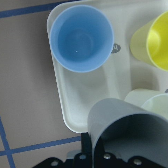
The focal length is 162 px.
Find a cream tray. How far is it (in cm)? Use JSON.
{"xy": [80, 98], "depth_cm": 31.1}
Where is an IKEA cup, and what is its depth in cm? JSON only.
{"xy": [136, 134], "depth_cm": 19.8}
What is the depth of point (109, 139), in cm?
21.7
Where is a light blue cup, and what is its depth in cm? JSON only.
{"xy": [82, 39], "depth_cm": 28.5}
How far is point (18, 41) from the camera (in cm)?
28.8
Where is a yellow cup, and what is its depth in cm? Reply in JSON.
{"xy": [164, 40], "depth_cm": 28.6}
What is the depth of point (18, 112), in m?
0.312
